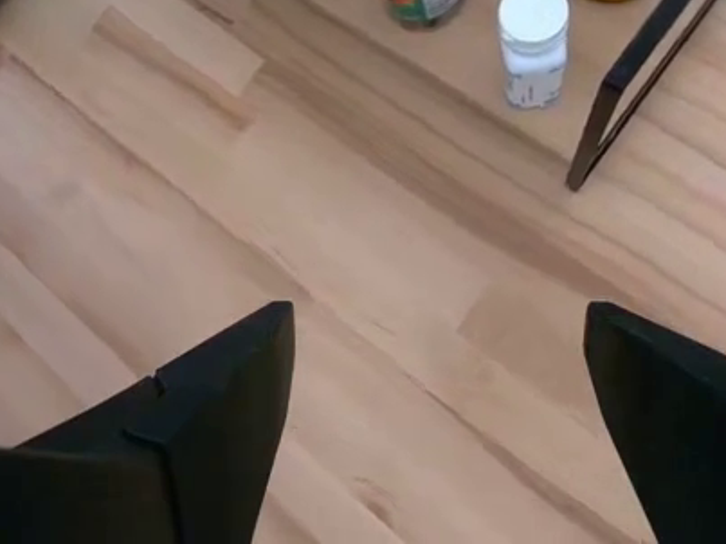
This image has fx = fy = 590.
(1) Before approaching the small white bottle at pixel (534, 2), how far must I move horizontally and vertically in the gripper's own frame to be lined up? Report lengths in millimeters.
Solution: right by 70 millimeters / up by 56 millimeters
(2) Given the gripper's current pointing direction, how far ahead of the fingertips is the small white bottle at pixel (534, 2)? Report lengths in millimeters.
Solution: 260 millimeters
